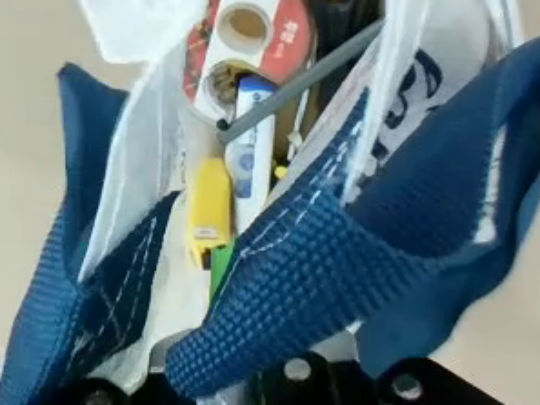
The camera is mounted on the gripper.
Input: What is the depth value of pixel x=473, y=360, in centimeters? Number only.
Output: 44.2
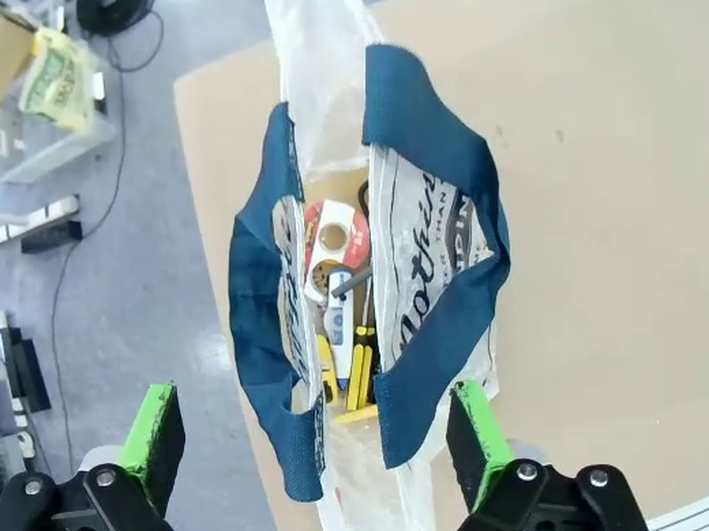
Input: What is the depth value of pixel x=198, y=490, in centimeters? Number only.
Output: 141.8
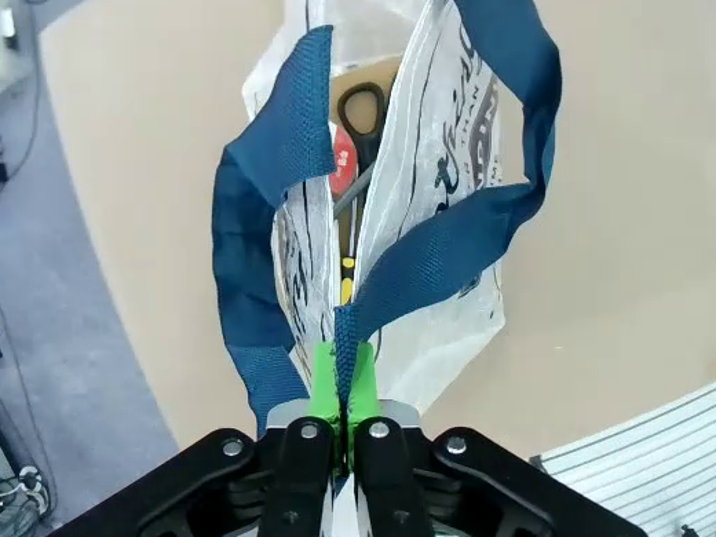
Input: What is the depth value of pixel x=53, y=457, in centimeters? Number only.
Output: 158.5
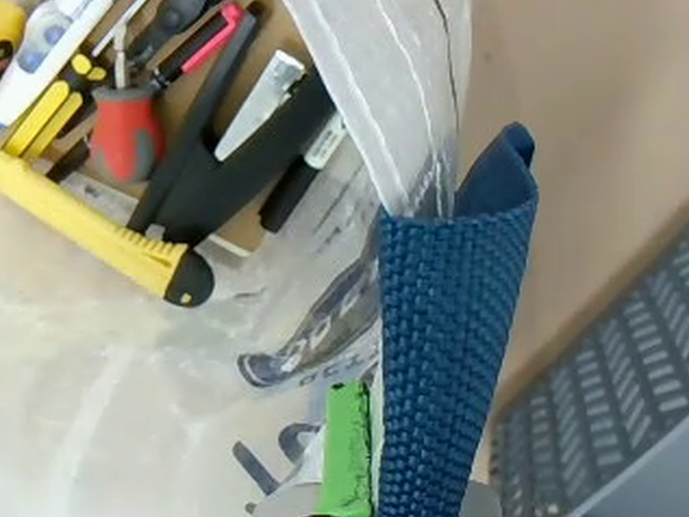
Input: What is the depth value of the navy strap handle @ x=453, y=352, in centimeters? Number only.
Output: 8.7
